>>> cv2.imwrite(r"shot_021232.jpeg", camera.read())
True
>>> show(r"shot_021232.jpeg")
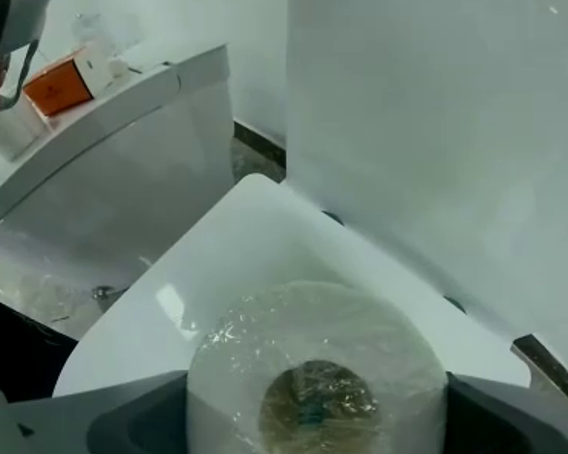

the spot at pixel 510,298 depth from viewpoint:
15 centimetres
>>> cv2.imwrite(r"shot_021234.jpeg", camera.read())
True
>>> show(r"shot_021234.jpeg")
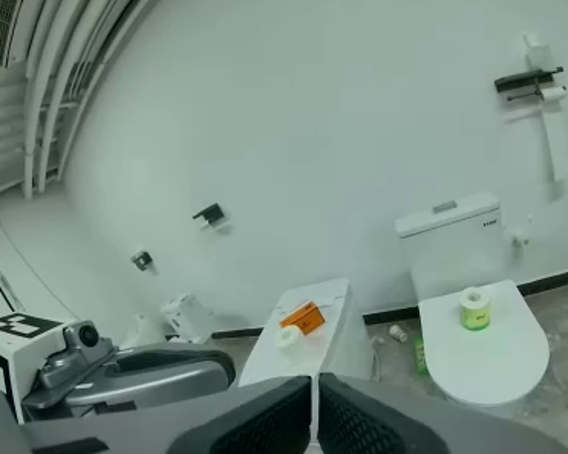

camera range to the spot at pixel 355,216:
112 centimetres
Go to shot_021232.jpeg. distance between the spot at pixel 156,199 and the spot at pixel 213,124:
22 centimetres
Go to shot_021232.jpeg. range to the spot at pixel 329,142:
22 centimetres
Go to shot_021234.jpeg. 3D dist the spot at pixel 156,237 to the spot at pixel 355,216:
160 centimetres
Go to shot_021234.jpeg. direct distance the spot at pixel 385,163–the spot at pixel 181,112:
119 centimetres
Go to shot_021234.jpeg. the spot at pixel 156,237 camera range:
185 centimetres
